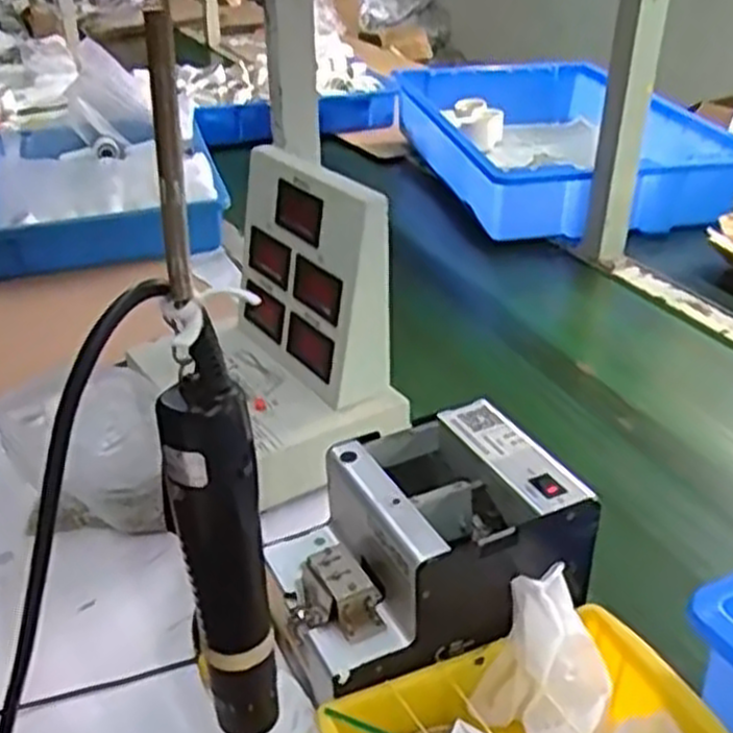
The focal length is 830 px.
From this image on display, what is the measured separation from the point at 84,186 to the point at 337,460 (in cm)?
89.4

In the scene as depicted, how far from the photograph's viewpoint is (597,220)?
45.67 inches

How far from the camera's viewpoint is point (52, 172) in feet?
4.053

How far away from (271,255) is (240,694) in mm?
502

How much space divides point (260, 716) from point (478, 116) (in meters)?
1.364

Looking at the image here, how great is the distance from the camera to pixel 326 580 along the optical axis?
0.501 metres

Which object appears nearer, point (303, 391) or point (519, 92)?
point (303, 391)

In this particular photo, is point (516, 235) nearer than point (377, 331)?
No

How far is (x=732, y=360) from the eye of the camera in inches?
37.33

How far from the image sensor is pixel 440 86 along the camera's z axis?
5.491 ft

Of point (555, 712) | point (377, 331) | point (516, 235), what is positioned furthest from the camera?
point (516, 235)

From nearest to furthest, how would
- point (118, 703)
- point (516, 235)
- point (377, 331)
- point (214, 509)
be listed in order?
point (214, 509) → point (118, 703) → point (377, 331) → point (516, 235)

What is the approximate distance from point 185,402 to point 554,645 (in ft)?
0.884

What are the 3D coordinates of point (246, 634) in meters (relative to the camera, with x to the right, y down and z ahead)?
(-0.057, 0.127, 0.385)

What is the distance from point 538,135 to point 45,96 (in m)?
1.284

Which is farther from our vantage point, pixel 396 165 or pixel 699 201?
pixel 396 165

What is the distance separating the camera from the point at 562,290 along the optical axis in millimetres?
1179

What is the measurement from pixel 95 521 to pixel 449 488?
33.7cm

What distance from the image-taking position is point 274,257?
0.817 metres

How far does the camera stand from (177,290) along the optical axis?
0.996 feet

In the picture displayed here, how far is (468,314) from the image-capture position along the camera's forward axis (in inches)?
48.21

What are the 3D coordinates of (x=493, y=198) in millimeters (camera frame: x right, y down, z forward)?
(171, -226, 1170)

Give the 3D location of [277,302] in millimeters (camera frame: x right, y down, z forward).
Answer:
(-85, -60, 803)
